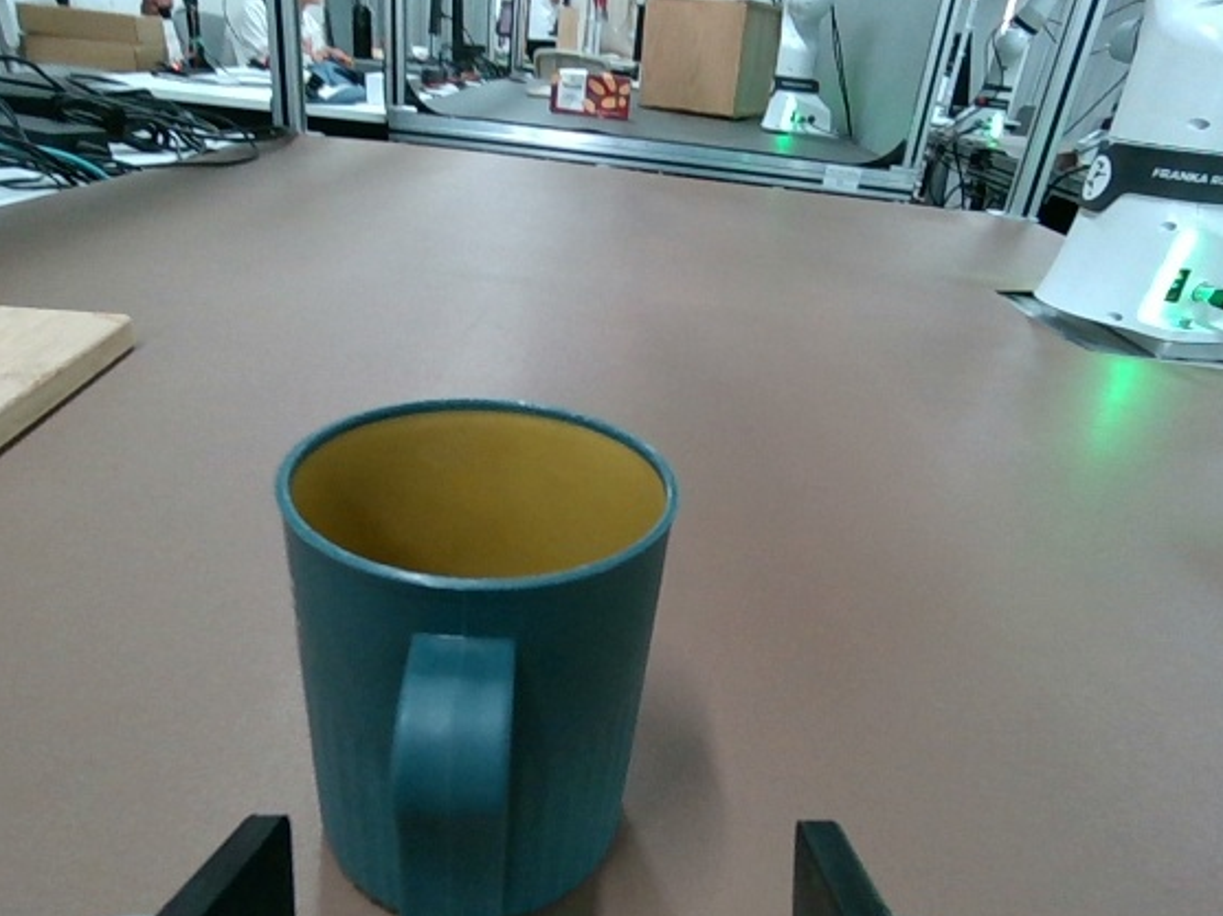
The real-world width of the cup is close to 2.7 inches.
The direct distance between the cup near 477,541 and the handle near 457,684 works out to 3.5 inches.
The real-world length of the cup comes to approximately 4.6 inches.
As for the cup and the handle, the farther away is the cup.
